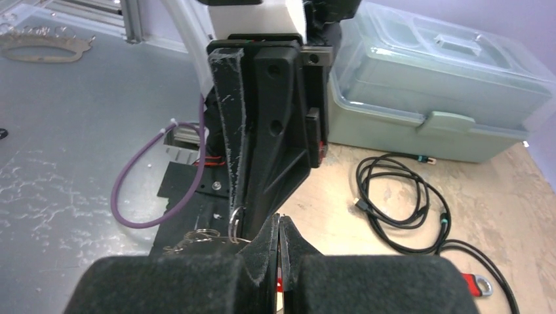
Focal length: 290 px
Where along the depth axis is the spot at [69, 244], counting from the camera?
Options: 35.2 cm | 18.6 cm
35.2 cm
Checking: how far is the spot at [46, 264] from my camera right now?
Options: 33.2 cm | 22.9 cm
33.2 cm
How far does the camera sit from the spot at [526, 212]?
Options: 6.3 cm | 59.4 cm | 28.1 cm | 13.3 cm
59.4 cm
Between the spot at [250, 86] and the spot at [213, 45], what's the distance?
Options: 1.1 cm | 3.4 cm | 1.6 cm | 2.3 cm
3.4 cm
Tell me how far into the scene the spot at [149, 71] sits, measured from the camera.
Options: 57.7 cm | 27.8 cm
57.7 cm
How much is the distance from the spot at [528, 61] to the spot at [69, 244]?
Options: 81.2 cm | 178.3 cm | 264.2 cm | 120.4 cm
81.2 cm
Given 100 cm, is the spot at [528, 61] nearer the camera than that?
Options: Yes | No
Yes
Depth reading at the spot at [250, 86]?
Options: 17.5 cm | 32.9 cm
17.5 cm
